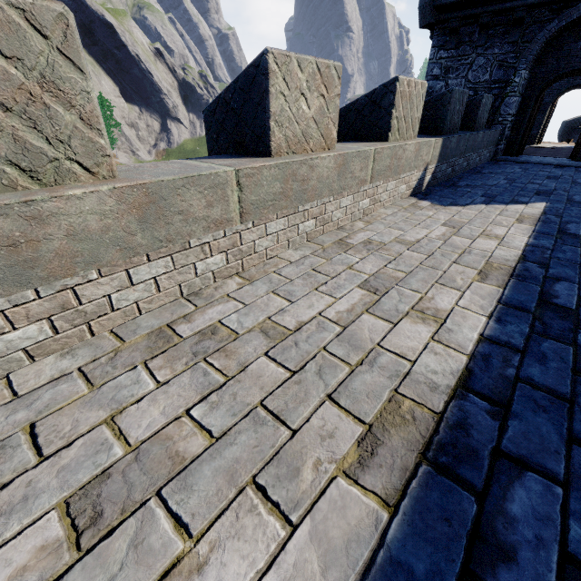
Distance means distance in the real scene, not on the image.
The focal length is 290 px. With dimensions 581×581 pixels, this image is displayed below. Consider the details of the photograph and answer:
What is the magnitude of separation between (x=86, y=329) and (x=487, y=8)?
48.7 ft

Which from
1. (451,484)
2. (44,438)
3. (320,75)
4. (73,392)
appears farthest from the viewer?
(320,75)

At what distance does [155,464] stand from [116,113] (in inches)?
3451

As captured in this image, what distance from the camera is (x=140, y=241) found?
7.38ft

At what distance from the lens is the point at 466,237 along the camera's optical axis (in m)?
4.16

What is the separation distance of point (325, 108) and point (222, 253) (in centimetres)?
238

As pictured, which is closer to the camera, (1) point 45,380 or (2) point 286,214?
(1) point 45,380

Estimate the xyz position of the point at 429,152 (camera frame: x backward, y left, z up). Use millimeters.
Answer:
(-6156, -2953, 2934)

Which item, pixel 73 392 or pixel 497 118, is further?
pixel 497 118

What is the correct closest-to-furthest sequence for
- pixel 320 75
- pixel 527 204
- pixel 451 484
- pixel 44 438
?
pixel 451 484, pixel 44 438, pixel 320 75, pixel 527 204

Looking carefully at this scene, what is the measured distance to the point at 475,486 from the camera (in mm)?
1357

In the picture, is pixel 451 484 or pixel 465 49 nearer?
pixel 451 484

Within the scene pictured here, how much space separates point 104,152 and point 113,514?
2.23 metres

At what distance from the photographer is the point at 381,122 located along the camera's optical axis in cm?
516

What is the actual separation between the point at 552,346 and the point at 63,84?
3.81 metres

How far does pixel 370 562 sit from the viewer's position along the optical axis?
1131 mm

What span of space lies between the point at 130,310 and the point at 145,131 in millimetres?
91839

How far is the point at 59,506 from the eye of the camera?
1.30m

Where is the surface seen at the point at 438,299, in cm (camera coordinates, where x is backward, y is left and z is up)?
(-274, -140, -8)

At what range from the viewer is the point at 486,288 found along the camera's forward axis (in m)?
2.91

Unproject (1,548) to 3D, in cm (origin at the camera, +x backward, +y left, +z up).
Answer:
(-115, 115, -102)

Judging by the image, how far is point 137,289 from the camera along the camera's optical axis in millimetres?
2377

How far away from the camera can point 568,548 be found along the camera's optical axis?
1167 millimetres
